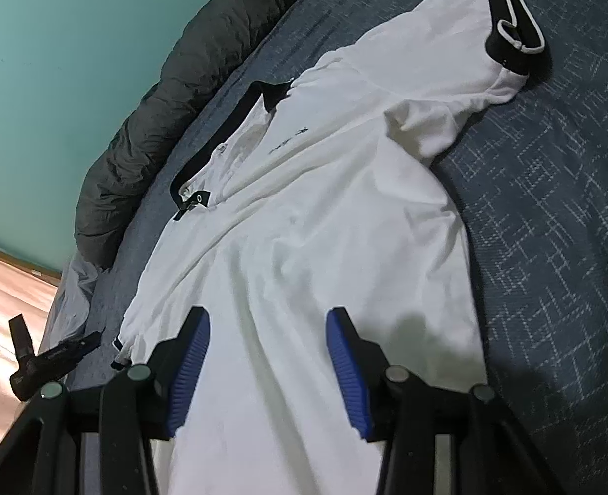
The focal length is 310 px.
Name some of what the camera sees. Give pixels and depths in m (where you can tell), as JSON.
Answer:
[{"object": "teal wall", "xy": [20, 20]}, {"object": "collar", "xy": [228, 127], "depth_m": 0.454}, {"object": "rolled dark grey duvet", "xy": [219, 45], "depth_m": 0.632}]

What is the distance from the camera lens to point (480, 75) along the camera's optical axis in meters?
0.139

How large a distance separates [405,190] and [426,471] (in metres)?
0.142

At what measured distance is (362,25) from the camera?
0.958 feet

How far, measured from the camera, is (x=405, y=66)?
0.196 meters

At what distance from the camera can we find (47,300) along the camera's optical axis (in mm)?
1511

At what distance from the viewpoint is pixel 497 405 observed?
0.215ft

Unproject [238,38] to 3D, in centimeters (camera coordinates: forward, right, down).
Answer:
(61.7, -14.8, -51.8)

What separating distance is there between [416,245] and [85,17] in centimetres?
132.0

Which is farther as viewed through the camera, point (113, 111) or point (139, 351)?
point (113, 111)

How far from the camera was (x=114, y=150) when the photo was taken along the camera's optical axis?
87.5 cm

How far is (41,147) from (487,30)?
167.3 cm

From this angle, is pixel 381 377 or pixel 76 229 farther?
pixel 76 229

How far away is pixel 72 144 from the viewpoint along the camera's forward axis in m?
1.052

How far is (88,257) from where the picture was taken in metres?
0.964

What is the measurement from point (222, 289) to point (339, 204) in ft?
0.450

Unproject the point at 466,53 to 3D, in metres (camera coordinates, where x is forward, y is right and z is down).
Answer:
(0.152, 0.113, -0.124)
